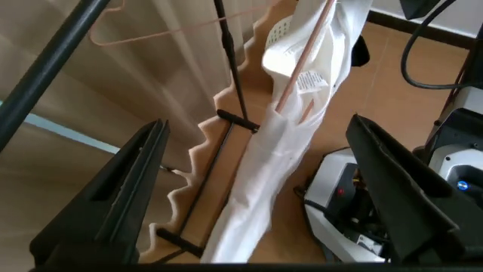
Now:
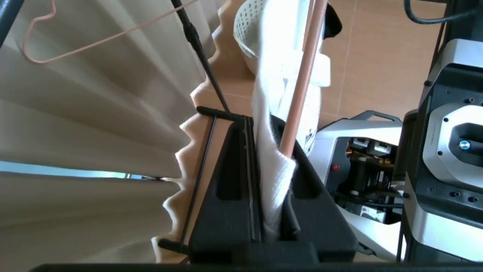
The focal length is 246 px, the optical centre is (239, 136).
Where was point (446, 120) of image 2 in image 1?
[448, 159]
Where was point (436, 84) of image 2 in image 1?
[444, 125]
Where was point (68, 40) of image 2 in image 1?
[122, 29]
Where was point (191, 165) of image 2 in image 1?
[202, 164]
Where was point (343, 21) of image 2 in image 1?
[371, 54]
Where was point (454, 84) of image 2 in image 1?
[462, 128]
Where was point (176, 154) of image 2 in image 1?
[189, 150]
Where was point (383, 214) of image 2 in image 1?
[379, 247]
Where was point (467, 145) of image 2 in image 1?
[465, 186]
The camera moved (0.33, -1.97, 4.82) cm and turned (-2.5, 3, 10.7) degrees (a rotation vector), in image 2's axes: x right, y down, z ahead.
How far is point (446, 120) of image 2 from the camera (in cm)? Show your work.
Same point in image 1: (448, 159)
Lens distortion: small
Without the rotation = (448, 159) rotated by (2.5, -3, -10.7) degrees = (426, 111)
Shift in x = 426 - 446 = -20 px
Pixels from centre = 426 - 239 = 187 px
Depth = (focal length * move right - pixels from centre * move ahead) / shift = (246 * 0.33 - 187 * 4.82) / (-20) = (81.18 - 901.34) / (-20) = -820.16 / (-20) = 41.0 cm
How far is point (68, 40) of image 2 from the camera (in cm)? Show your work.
Same point in image 1: (122, 29)
Lens distortion: small
Without the rotation = (122, 29) rotated by (2.5, -3, -10.7) degrees = (84, 39)
Shift in x = 84 - 68 = 16 px
Pixels from centre = 84 - 239 = -155 px
Depth = (focal length * move right - pixels from centre * move ahead) / shift = (246 * 0.33 - (-155) * 4.82) / 16 = (81.18 - (-747.1)) / 16 = 828.28 / 16 = 51.8 cm
